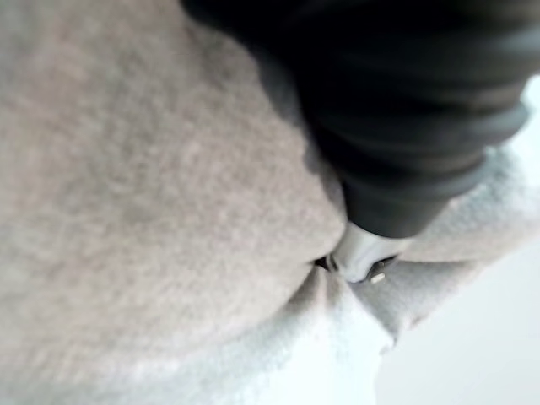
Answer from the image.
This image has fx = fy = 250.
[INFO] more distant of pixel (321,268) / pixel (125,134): pixel (321,268)
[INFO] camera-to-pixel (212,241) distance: 2.5 in
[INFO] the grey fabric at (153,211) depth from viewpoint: 2.1 in
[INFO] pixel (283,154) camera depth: 2.5 in
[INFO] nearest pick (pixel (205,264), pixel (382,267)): pixel (205,264)
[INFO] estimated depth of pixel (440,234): 3.4 in
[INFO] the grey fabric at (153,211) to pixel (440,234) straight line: 3.5 in
